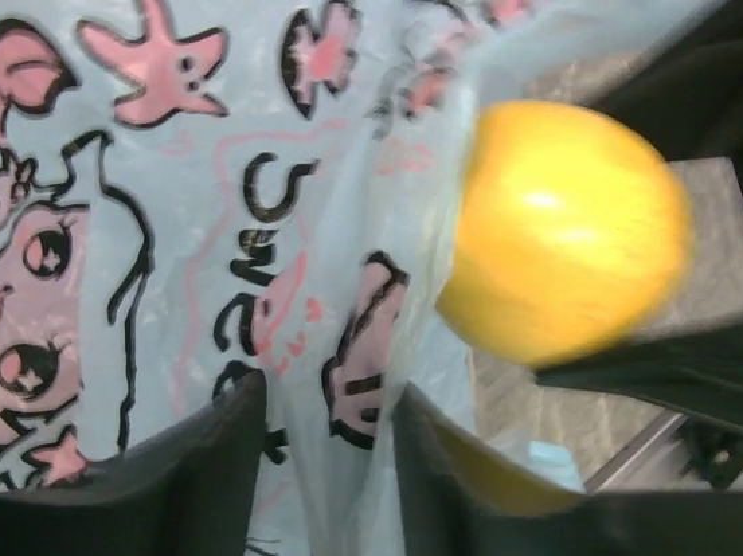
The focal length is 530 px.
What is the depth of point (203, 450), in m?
0.092
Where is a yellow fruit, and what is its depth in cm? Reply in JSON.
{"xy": [573, 235], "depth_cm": 12.4}
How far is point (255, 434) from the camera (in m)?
0.141
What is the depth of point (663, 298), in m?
0.133
